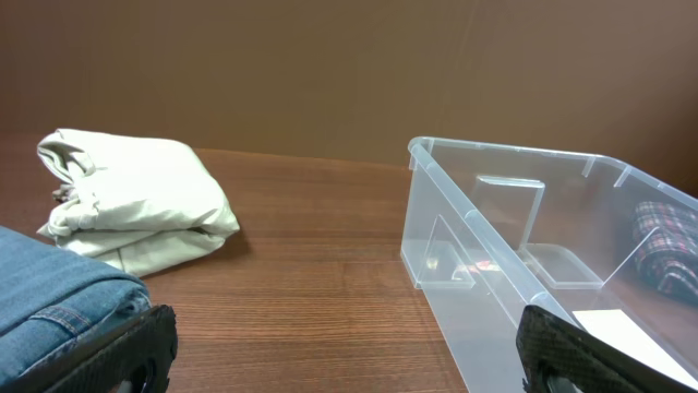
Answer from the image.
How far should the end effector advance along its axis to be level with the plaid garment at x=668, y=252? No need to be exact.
Close to 0.22 m.
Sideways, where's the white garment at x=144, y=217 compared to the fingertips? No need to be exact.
Just about 0.18 m to the left.
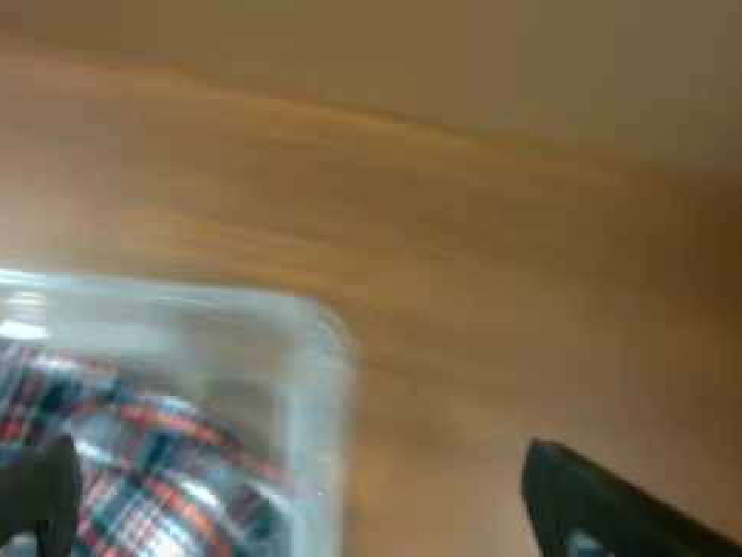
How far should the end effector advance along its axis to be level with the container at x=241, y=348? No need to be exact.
Close to 0.24 m.
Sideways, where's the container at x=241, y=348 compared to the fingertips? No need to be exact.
Just about 0.05 m to the left.
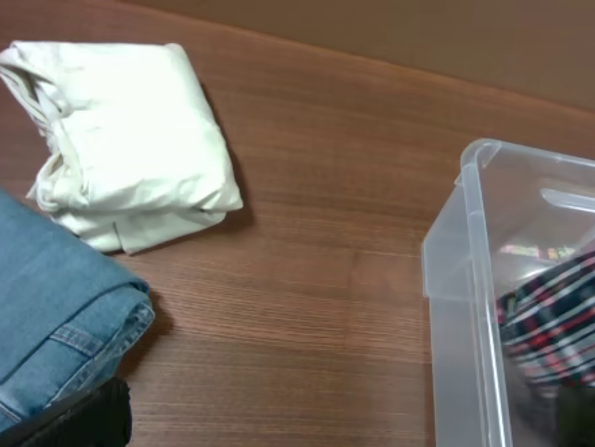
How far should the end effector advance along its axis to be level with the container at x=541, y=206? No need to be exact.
Close to 0.30 m.
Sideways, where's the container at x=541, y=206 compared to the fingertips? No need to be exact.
Just about 0.18 m to the right.
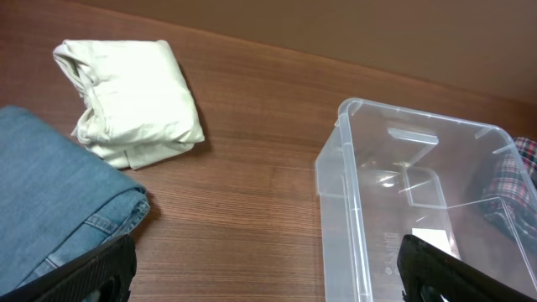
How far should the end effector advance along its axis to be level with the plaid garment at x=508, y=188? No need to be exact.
Close to 0.24 m.
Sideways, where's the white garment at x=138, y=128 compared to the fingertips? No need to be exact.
Just about 0.17 m to the left.
